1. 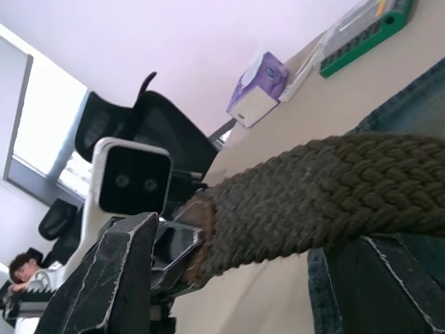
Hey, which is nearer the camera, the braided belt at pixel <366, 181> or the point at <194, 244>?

The braided belt at pixel <366, 181>

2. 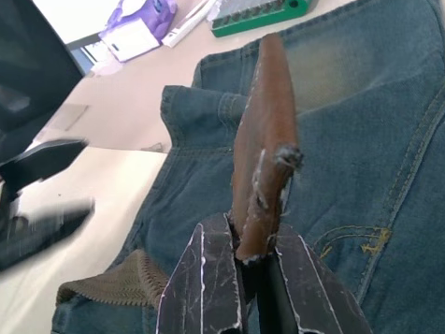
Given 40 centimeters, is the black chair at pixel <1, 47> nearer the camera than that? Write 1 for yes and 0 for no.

0

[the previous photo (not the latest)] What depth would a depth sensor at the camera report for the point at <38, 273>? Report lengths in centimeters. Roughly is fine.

26 centimeters

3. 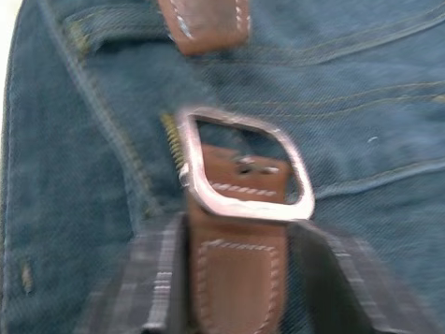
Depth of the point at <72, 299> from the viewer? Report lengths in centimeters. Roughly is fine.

10 centimeters

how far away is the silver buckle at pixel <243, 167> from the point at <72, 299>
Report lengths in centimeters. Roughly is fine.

6 centimeters

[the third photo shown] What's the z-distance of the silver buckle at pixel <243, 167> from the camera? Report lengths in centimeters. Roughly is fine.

10 centimeters

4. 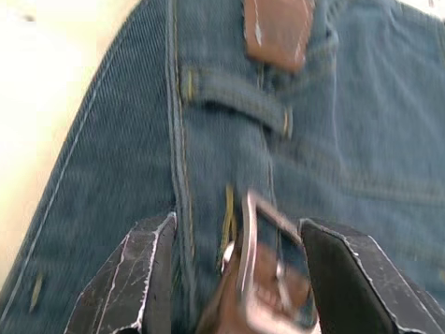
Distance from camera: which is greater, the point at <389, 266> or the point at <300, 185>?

The point at <300, 185>

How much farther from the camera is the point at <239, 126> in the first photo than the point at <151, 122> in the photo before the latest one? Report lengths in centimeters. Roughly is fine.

68 centimeters

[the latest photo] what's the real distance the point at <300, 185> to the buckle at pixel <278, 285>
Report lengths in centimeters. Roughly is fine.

5 centimeters

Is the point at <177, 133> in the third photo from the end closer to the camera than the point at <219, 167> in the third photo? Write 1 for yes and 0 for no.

0

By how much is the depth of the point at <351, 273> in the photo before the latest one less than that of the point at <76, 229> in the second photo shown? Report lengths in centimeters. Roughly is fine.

16 centimeters

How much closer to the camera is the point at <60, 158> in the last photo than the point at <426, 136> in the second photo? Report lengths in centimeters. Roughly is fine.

12 centimeters

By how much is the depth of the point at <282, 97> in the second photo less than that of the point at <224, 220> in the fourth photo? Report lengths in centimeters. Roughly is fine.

5 centimeters

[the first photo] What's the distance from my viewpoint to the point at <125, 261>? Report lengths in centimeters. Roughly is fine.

7 centimeters

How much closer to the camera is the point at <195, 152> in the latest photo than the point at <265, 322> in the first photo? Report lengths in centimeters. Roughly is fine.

18 centimeters

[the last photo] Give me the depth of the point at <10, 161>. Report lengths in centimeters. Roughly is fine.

11 centimeters

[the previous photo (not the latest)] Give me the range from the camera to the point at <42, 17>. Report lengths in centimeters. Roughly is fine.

14 centimeters

